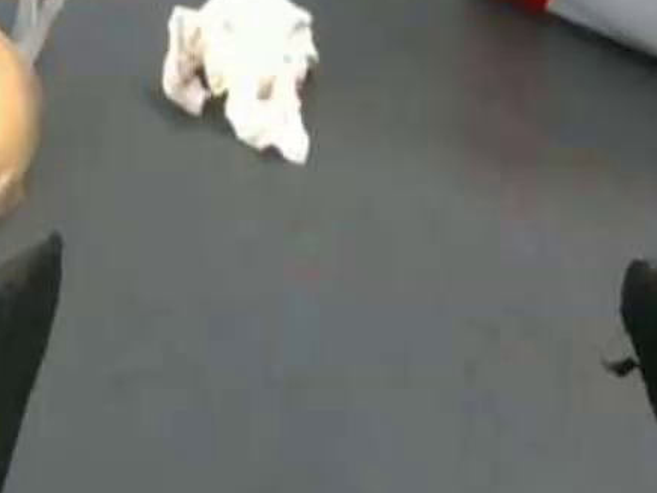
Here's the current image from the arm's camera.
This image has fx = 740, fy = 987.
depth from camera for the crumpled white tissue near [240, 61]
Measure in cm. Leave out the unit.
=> 29.9
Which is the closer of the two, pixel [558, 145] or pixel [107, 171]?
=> pixel [107, 171]
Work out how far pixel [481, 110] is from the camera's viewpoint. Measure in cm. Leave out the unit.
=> 35.2
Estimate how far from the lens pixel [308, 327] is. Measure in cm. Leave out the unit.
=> 22.7
